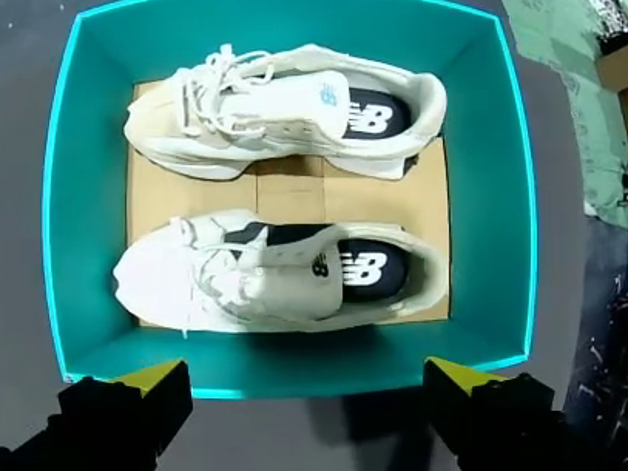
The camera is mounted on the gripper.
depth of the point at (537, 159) 37.4 cm
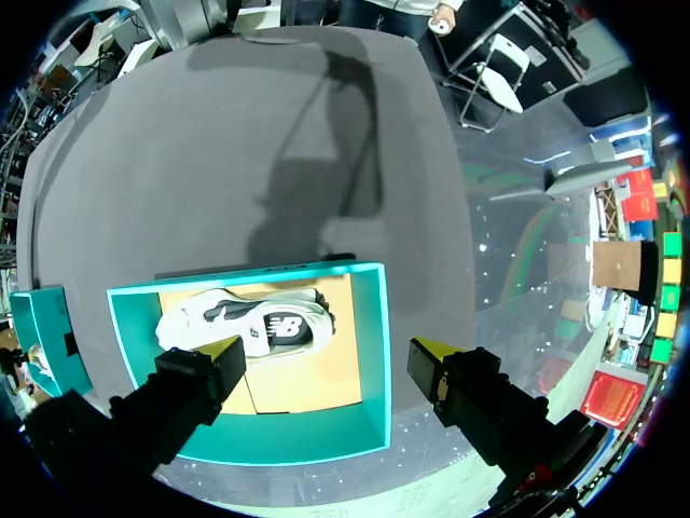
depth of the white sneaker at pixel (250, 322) 27.1 cm
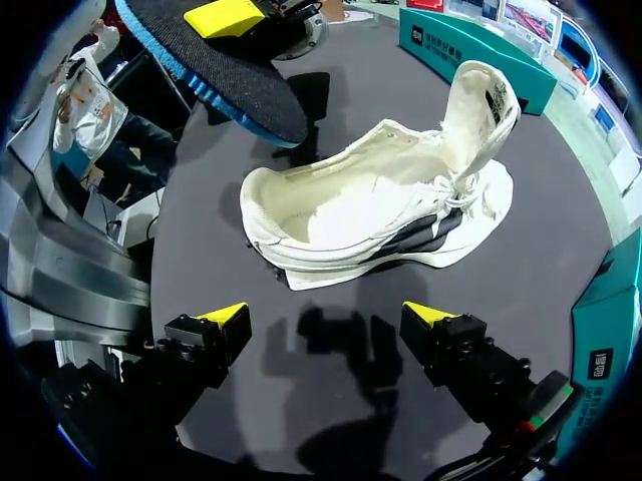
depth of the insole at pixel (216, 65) 5.5 cm
